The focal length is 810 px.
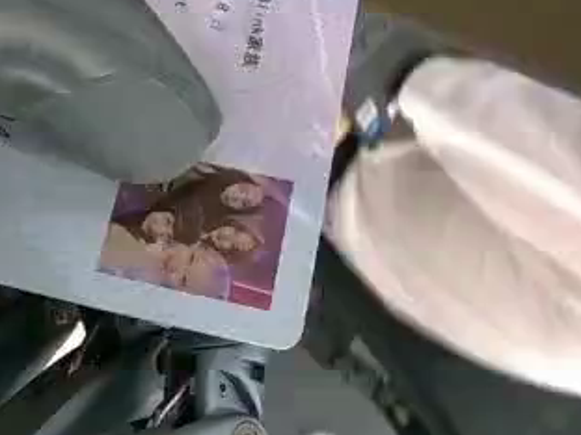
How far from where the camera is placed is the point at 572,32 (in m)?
0.284

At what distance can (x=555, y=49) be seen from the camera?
11.19 inches

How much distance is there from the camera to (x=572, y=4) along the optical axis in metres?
0.289

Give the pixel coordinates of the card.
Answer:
(192, 26)

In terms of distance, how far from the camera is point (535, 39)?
0.952ft
